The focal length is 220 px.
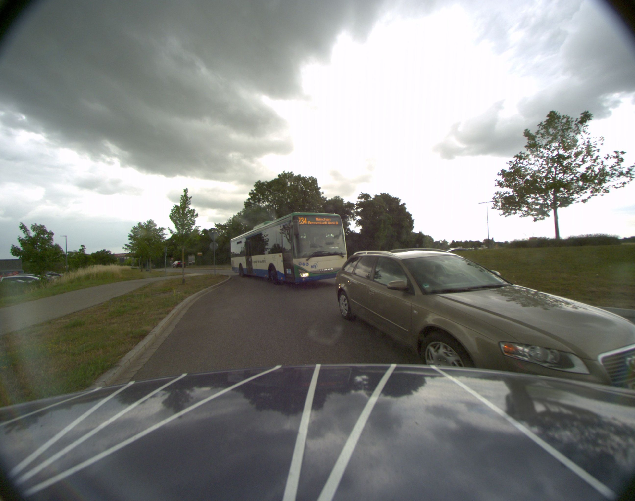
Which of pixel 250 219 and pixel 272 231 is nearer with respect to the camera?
pixel 272 231

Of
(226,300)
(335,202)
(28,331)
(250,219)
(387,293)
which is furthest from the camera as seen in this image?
(335,202)

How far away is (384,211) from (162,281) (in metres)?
36.7

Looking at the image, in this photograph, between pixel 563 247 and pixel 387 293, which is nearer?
pixel 387 293

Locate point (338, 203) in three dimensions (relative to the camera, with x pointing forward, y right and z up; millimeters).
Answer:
(44142, 3927, 9809)

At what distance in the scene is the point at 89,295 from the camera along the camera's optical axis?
10669mm

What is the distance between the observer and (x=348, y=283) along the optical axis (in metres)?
4.49

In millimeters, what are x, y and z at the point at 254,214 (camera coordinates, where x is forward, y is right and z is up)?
(36281, -10445, 6327)

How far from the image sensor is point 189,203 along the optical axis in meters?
12.5

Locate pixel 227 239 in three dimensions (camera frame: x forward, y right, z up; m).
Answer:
(51.68, -21.18, 3.17)

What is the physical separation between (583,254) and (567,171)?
5.41 meters

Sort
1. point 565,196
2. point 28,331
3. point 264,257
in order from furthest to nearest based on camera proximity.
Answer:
point 565,196, point 264,257, point 28,331

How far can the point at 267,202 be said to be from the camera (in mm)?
40765

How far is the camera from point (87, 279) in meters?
17.2

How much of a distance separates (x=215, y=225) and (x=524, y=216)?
66.9 meters

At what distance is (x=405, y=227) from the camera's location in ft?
161

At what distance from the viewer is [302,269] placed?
8290 mm

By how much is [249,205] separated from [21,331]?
39228 mm

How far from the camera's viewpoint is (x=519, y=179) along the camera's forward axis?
42.4 ft

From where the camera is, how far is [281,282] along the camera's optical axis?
951 cm

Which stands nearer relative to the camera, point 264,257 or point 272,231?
point 272,231

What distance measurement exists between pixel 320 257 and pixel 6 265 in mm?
78711

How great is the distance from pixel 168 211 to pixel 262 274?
19.2 feet
